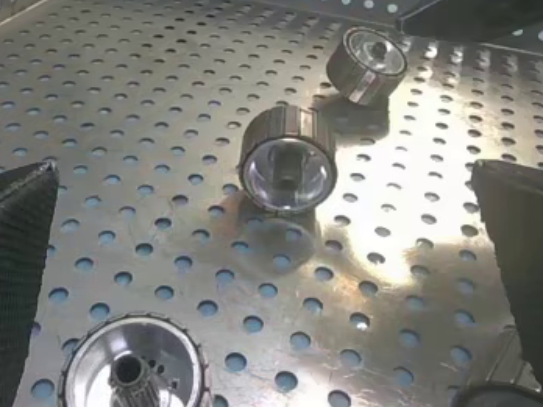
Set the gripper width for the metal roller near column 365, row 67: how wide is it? roughly 3.3 cm
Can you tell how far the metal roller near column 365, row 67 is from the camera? roughly 29.3 cm
